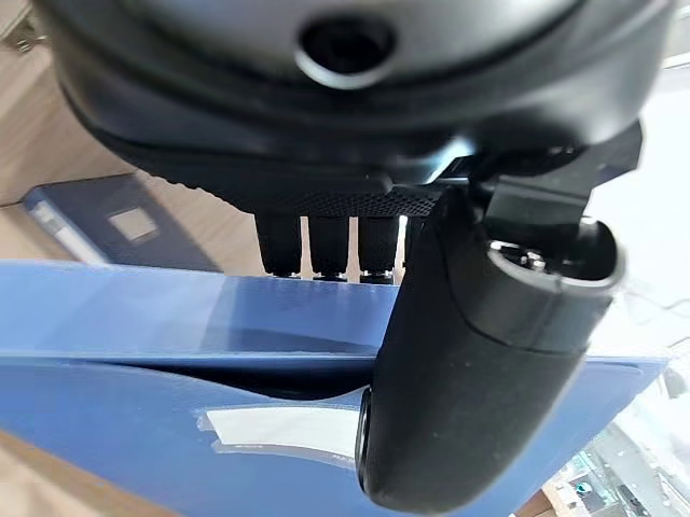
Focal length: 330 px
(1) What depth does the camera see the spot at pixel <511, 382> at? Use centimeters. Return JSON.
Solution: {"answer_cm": 6.1}
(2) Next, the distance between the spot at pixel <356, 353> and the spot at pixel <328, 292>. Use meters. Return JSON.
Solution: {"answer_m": 0.029}
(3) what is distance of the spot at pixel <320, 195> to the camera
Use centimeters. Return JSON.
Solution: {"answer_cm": 9.3}
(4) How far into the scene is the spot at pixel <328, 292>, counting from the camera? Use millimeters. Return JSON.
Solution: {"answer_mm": 119}
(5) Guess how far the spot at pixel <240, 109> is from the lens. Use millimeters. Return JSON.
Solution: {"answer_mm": 52}
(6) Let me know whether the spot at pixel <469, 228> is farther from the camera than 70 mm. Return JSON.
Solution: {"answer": false}
